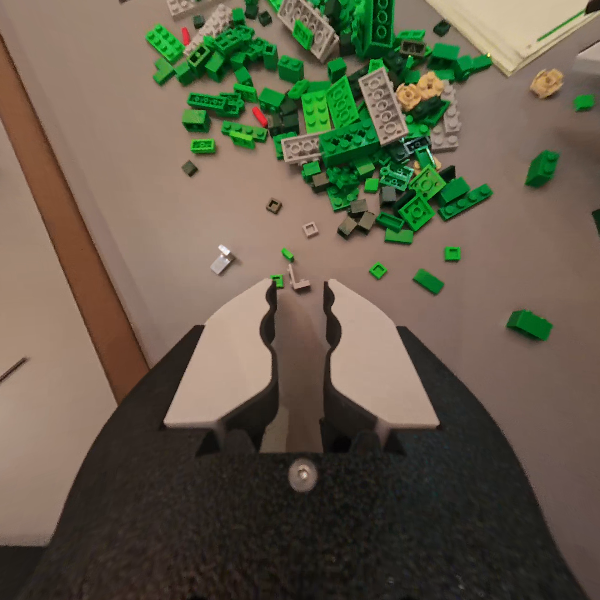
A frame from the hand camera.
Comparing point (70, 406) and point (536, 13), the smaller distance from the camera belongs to point (70, 406).
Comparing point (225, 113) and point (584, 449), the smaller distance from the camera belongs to point (584, 449).
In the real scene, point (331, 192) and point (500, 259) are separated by 10.8 centimeters, point to point.
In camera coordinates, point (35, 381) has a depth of 13.0 centimeters.
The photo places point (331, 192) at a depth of 15.9 centimeters.
